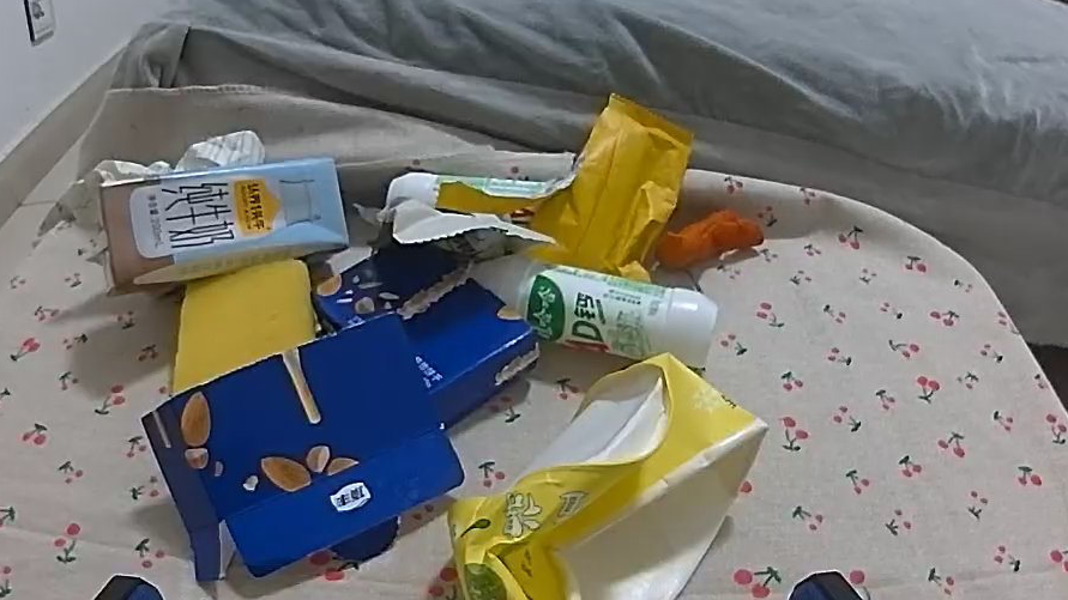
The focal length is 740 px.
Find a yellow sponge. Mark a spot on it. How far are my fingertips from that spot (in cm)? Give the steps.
Where the fingertips would meet: pixel (487, 573), depth ≈ 12.9 cm
Yellow sponge: pixel (246, 314), depth ≈ 30.1 cm
Ahead = object depth - fingertip depth = 30.1 - 12.9 = 17.2 cm
Right of the fingertips ≈ -10.0 cm
Down from the fingertips ≈ -6.0 cm
Distance = √(ahead² + right² + down²) = √(17.2² + (-10.0)² + (-6.0)²) = 20.8 cm
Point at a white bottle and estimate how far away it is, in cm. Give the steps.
Location: (632, 320)
Opposite edges: (487, 287), (713, 336)
Size in the image = √((713 - 487)² + (336 - 287)²) = 231 px
Physical size ≈ 9.6 cm
Depth = focal length · physical size / size in the image = 740 · 9.6 / 231 = 30.8 cm
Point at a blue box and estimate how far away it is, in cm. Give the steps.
Location: (306, 449)
Opposite edges: (177, 508), (435, 411)
Size in the image = √((435 - 177)² + (508 - 411)²) = 276 px
Physical size ≈ 10.1 cm
Depth = focal length · physical size / size in the image = 740 · 10.1 / 276 = 27.1 cm
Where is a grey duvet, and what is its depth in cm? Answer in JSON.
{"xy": [879, 88], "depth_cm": 38.8}
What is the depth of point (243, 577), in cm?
24.4
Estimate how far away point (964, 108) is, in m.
0.39
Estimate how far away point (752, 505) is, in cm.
26.5
